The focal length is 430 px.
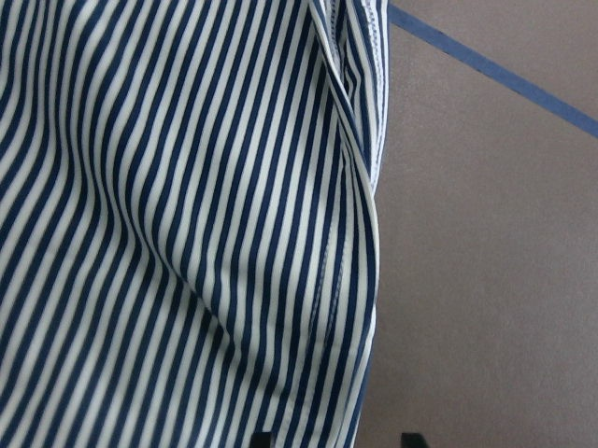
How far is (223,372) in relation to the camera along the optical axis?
159 millimetres

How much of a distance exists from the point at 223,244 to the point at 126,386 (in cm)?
6.0

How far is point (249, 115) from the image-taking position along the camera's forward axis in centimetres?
17.7

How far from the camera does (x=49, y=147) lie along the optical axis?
0.161 m

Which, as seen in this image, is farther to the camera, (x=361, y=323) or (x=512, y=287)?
(x=512, y=287)

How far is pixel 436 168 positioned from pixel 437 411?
0.109 metres

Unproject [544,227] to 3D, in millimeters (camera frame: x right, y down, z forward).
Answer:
(122, 2, 216)

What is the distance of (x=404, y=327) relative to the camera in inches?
7.35

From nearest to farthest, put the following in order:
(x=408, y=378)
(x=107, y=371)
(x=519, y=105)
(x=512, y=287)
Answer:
(x=107, y=371) < (x=408, y=378) < (x=512, y=287) < (x=519, y=105)

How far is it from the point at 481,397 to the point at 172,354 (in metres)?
0.133

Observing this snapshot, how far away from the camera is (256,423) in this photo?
0.523ft

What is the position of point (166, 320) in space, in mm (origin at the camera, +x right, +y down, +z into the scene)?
(-49, 36, 158)

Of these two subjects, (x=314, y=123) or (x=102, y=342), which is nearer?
(x=102, y=342)

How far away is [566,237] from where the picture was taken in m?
0.218

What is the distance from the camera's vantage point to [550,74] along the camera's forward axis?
238mm

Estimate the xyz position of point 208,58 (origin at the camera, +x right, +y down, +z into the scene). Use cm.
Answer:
(-3.7, -6.7, 17.6)

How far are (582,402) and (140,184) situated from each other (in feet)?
0.720

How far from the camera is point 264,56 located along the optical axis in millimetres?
185

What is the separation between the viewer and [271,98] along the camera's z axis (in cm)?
18.2

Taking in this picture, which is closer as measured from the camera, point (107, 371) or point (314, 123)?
point (107, 371)

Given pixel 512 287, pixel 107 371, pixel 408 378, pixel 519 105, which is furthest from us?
pixel 519 105

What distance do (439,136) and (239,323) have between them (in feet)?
0.429

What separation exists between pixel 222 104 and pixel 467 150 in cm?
12.1
